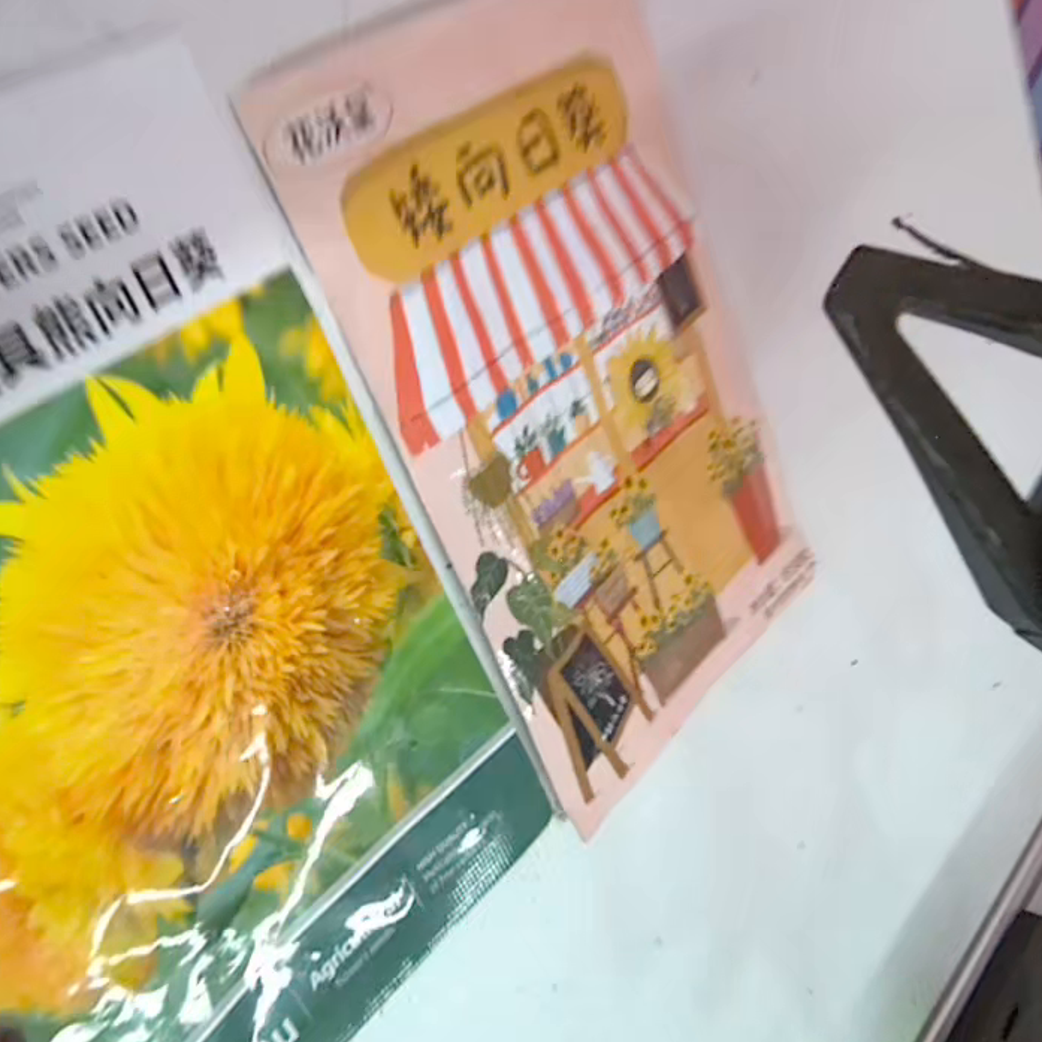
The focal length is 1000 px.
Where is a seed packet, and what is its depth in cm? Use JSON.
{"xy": [461, 139], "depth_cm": 21.7}
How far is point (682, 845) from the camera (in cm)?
27.3
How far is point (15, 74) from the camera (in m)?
0.160
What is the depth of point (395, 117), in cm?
20.6
